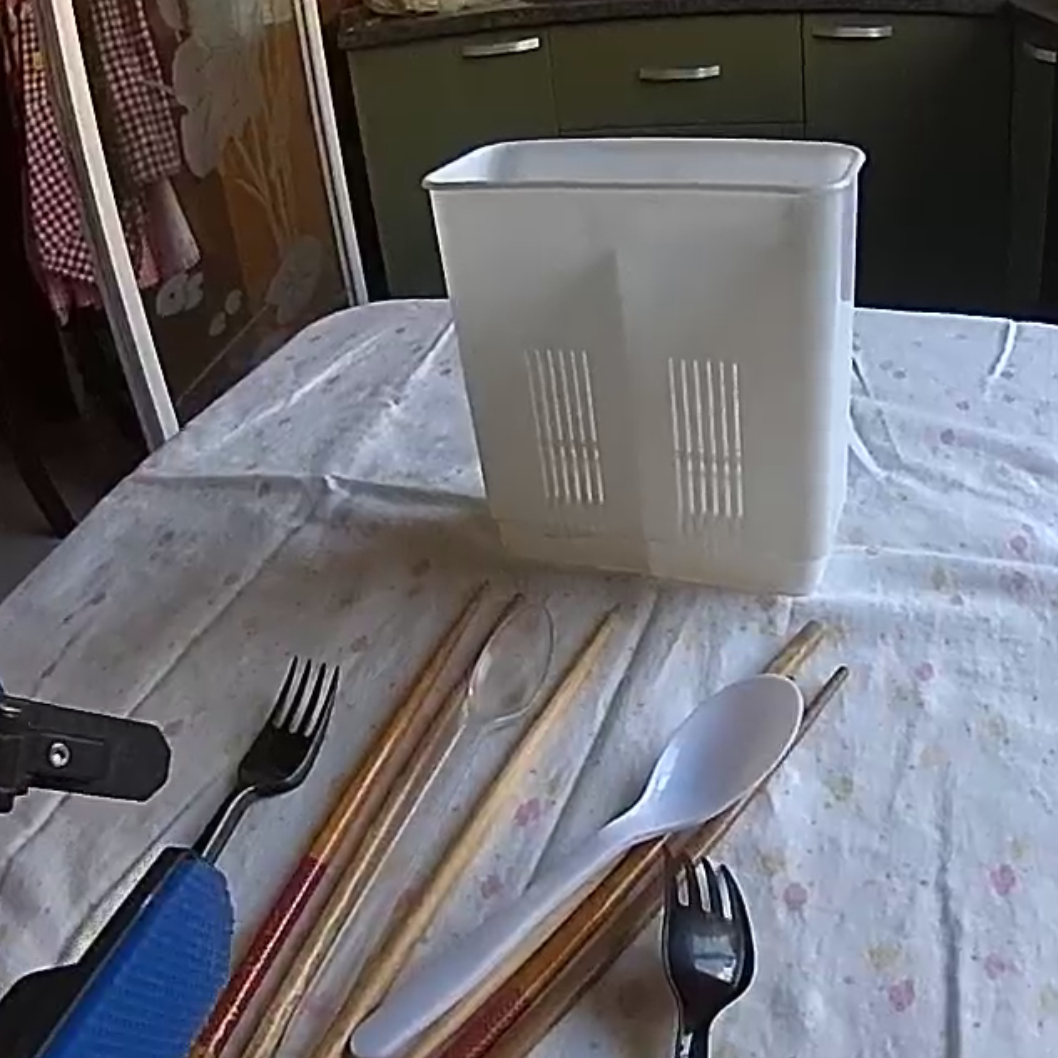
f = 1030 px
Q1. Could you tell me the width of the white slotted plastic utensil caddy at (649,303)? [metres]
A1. My estimate is 0.140 metres.

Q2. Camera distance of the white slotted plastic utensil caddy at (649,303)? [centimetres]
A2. About 32.7 centimetres from the camera.

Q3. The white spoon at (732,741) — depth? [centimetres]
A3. It's about 30.8 centimetres away.

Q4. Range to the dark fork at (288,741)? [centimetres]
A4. The depth is 34.3 centimetres.

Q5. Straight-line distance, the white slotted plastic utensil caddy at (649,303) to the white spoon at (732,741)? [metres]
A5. Approximately 0.142 metres.

